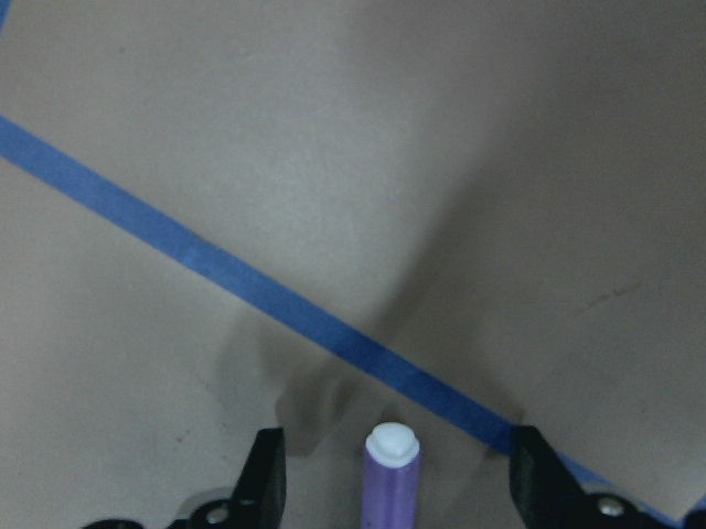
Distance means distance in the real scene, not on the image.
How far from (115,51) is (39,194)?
0.145ft

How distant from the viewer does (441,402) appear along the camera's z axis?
14.9 cm

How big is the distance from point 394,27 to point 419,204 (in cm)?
4.3

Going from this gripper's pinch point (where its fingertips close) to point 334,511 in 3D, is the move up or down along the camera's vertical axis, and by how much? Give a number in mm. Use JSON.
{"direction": "down", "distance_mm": 21}

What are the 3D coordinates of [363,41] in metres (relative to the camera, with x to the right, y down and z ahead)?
(0.002, -0.054, 0.122)

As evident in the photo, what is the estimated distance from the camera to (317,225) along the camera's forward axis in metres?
0.135

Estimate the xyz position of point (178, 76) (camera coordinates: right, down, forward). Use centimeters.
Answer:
(-4.4, -4.7, 12.7)

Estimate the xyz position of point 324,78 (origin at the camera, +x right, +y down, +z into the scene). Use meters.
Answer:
(-0.008, -0.046, 0.125)

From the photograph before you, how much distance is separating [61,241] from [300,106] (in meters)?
0.076

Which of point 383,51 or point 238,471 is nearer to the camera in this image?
point 383,51

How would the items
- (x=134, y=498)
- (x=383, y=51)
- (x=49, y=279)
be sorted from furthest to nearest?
1. (x=134, y=498)
2. (x=49, y=279)
3. (x=383, y=51)

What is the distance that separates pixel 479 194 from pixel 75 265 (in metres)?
0.112

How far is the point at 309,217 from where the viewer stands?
0.135 meters

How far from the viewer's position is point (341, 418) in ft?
0.499

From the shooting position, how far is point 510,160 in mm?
128

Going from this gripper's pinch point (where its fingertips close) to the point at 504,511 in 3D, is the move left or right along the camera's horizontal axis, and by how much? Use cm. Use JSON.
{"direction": "right", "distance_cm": 3.4}

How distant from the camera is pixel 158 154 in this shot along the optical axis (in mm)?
133

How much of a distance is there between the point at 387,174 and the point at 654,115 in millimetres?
65

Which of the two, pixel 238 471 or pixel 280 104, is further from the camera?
pixel 238 471

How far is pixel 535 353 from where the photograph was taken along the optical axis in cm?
14.2

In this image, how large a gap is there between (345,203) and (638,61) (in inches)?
3.03

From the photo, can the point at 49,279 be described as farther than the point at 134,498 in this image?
No

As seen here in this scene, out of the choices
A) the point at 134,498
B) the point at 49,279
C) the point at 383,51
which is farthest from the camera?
the point at 134,498

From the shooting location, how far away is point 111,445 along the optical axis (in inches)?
6.29

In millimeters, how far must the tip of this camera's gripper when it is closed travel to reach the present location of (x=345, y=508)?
25

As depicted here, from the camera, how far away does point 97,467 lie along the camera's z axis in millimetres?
162

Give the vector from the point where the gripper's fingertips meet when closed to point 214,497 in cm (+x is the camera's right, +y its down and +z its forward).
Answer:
(-5.8, 1.6, 0.3)
